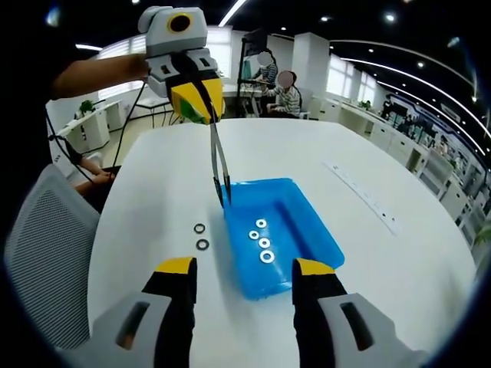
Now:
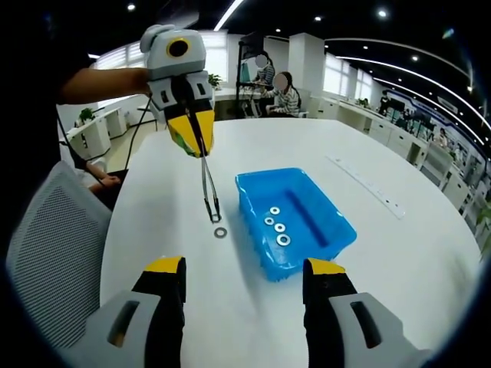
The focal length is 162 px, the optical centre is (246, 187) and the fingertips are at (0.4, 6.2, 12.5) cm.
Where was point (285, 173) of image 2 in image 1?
[276, 184]
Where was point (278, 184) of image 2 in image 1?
[268, 195]
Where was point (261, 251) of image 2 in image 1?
[241, 268]
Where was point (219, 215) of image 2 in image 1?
[203, 226]
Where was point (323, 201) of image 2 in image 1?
[312, 217]
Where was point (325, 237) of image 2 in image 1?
[313, 255]
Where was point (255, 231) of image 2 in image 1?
[237, 246]
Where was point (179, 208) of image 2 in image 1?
[166, 215]
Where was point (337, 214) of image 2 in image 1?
[326, 233]
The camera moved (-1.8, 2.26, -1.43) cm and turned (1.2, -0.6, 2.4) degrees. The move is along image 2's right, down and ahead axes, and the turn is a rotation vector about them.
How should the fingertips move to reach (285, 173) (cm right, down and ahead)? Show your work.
Same point in image 1: (276, 184)
Lens distortion: small
Without the rotation = (276, 184) rotated by (-1.2, 0.6, -2.4) degrees = (278, 186)
Disparity in y = 186 - 173 = 13 px
Pixels from centre = 186 - 187 = -1 px
Depth = (focal length * move down - pixels from centre * move ahead) / disparity = (162 * 2.26 - (-1) * (-1.43)) / 13 = (366.12 - 1.43) / 13 = 364.69 / 13 = 28.1 cm
Right of the camera = (x - centre x) * depth / focal length = (285 - 246) * 28.1 / 162 = 6.8 cm
Down from the camera = (y - centre y) * depth / focal length = (173 - 187) * 28.1 / 162 = -2.4 cm
From the fingertips = (right, down, depth) - fingertips = (6.8, -2.4, 28.1) - (0.4, 6.2, 12.5) = (6.4, -8.6, 15.6) cm
Between the fingers? no
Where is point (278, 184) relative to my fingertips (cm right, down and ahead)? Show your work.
Same point in image 1: (268, 195)
Lens distortion: too large to triangulate
Depth by eye ≈ 29.2 cm
Right of the camera = (x - centre x) * depth / focal length = (278 - 246) * 29.2 / 162 = 5.8 cm
Down from the camera = (y - centre y) * depth / focal length = (184 - 187) * 29.2 / 162 = -0.5 cm
From the fingertips = (right, down, depth) - fingertips = (5.8, -0.5, 29.2) - (0.4, 6.2, 12.5) = (5.4, -6.7, 16.7) cm
Between the fingers? no
